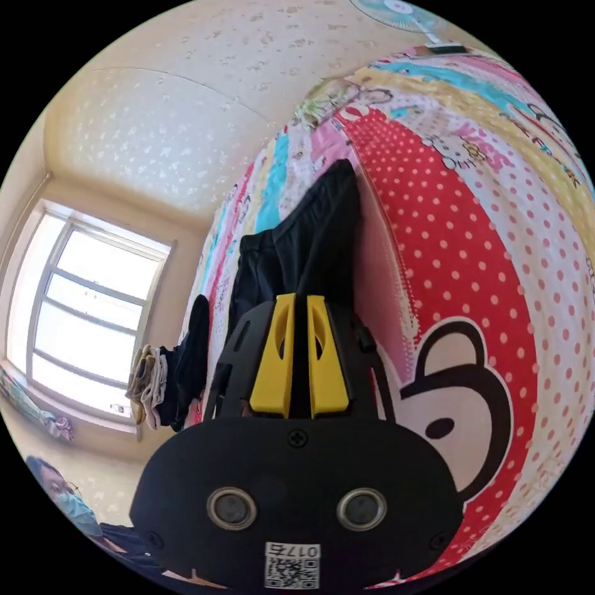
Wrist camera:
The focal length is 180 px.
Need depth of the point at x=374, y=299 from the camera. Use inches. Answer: 6.2 in
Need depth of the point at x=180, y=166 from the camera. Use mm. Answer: 852 mm
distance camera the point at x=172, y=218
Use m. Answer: 1.257 m
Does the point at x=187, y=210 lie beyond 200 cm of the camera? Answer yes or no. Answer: no
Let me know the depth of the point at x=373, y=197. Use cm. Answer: 18.5 cm
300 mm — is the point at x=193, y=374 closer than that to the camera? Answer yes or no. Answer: no
